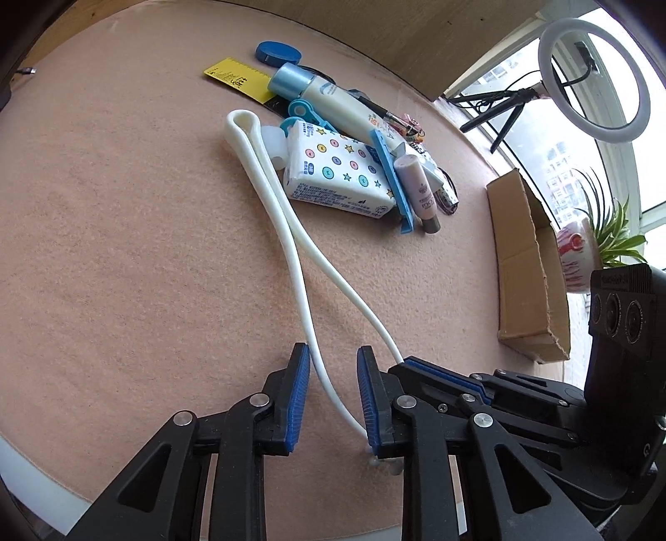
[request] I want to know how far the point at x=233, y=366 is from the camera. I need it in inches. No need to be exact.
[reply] Close to 4in.
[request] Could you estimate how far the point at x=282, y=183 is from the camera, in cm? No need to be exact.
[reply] I'd say 15cm.
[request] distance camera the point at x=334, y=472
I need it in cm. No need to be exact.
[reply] 12cm.
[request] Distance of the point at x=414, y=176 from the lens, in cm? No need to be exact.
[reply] I'd estimate 17cm.
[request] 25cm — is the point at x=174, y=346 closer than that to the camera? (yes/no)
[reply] Yes
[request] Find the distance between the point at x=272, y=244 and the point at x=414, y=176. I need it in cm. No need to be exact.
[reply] It comes to 11cm.
